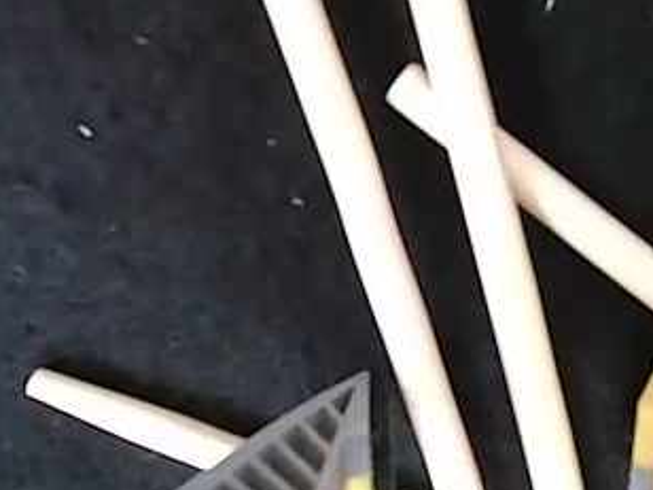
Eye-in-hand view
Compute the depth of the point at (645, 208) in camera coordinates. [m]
0.111 metres.
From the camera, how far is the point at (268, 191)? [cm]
12.0 centimetres.
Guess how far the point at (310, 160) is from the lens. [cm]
11.8 centimetres.
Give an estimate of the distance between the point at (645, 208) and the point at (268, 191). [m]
0.046 metres.
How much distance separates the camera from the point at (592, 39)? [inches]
4.2 inches.
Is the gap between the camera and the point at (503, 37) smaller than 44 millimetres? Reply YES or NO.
NO.
